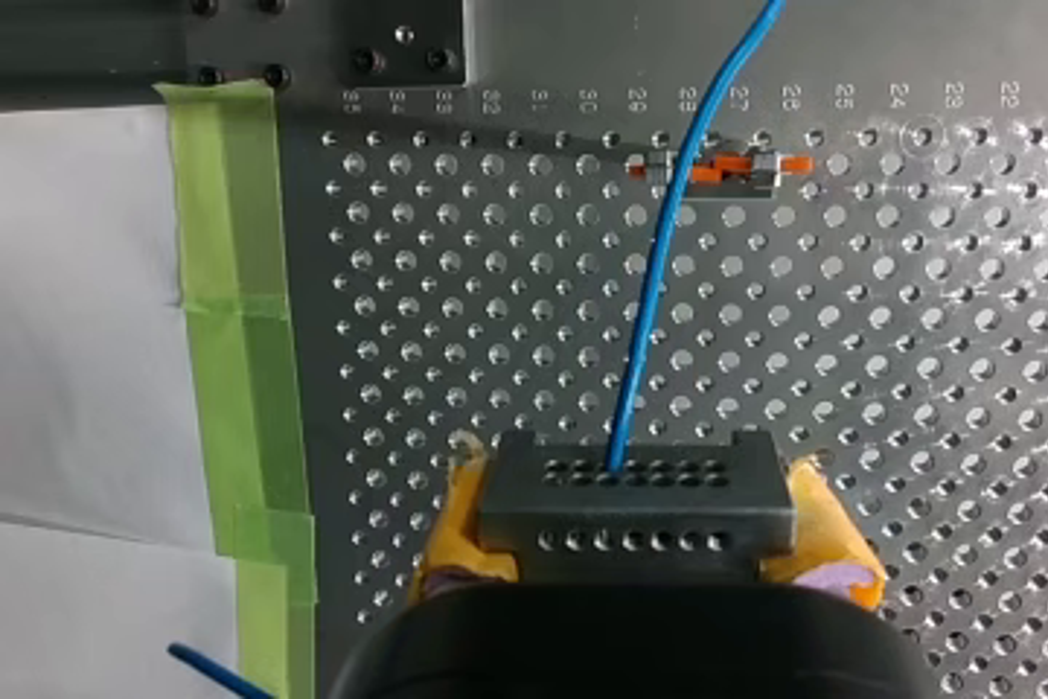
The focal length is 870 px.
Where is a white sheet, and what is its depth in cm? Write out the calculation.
Position in the image: (100, 444)
Endpoints: (106, 112), (106, 531)
Size in the image = 531 − 112 = 419 px
True size ≈ 19.9 cm
Depth = focal length × true size ÷ size in the image = 870 × 19.9 ÷ 419 = 41.3 cm
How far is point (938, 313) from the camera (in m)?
0.351
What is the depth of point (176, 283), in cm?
39.6
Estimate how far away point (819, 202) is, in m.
0.347
